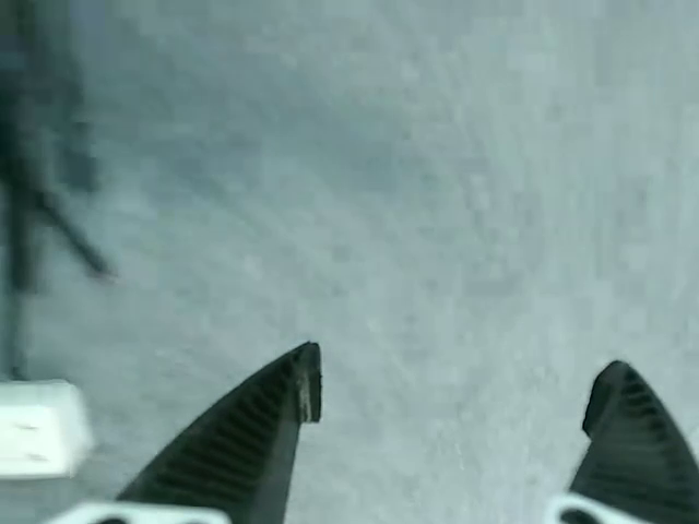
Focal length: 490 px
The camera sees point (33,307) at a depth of 186 millimeters.
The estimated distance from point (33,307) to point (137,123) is 82 millimeters.
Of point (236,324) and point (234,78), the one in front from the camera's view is point (234,78).
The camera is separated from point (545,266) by 189 millimeters.
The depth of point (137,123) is 168 millimeters.
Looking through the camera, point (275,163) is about 173 millimeters away.
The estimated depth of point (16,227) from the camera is 176 millimeters.
